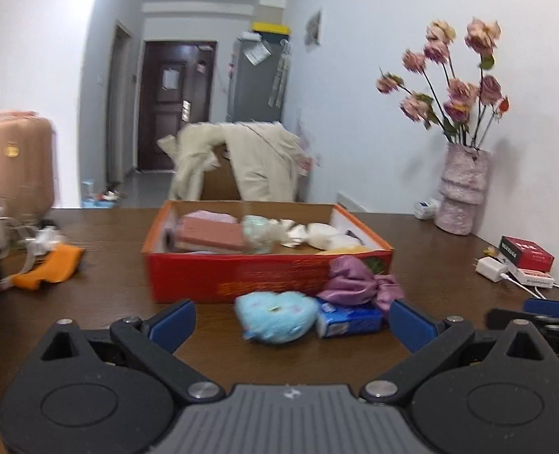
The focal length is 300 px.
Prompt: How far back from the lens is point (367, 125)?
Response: Roughly 4.5 ft

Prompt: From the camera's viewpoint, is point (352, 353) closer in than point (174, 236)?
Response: Yes

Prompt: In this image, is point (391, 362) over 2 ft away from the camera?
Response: No

